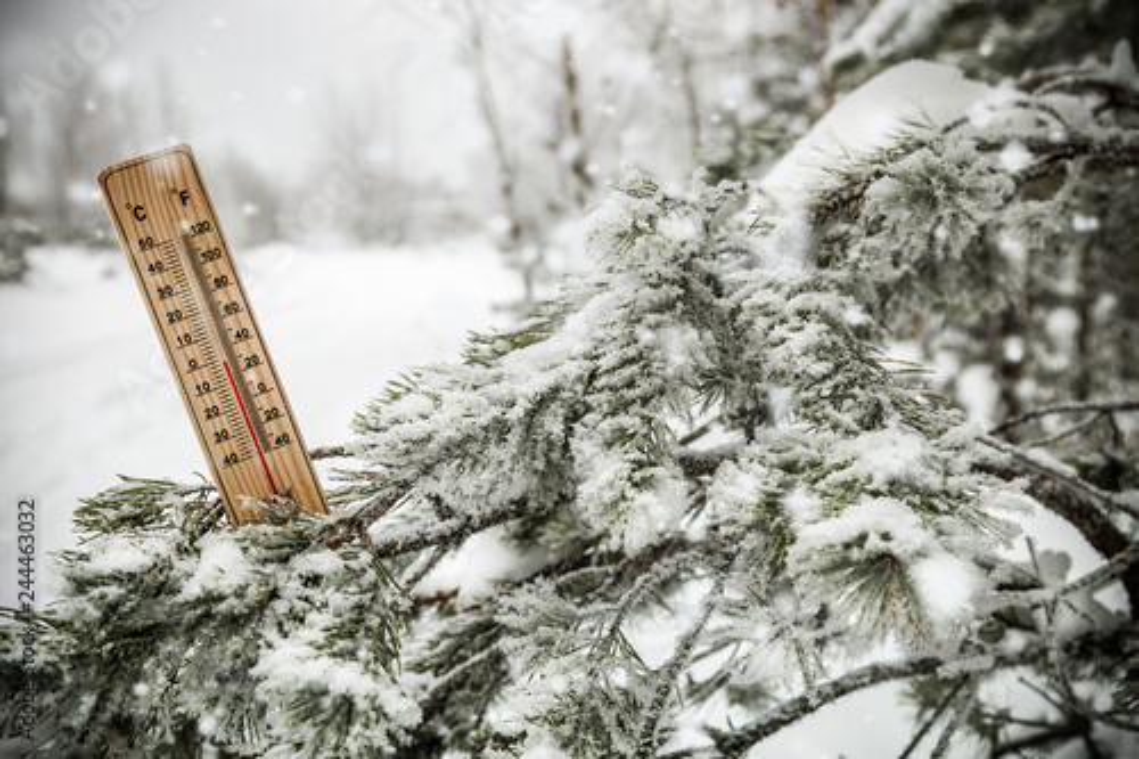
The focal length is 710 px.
Prompt: Could you tell me whether the wooden thermometer at [208, 333] would fit into a gap 0.81 inches wide? Return a boolean.
Response: false

Prompt: I need the length of the wooden thermometer at [208, 333].
Response: 7.3 inches

